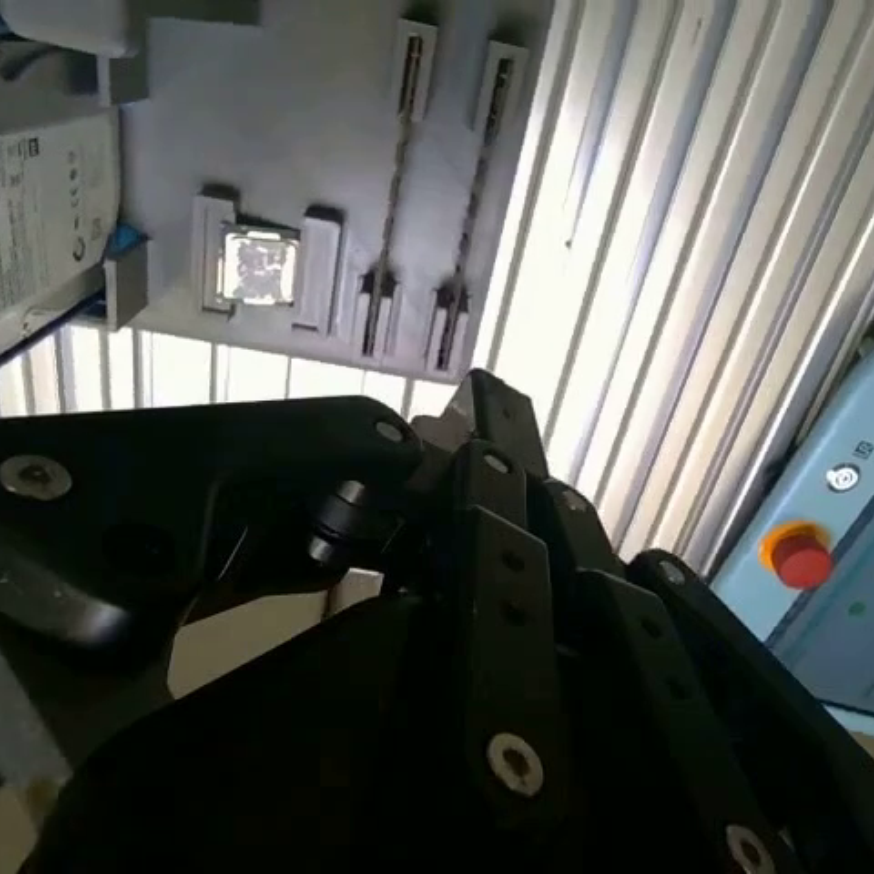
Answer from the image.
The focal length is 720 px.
What width must the gripper clear to close on the red button at (803, 563)? 2.8 centimeters
Depth estimate for the red button at (803, 563), please. About 37.6 centimeters from the camera.
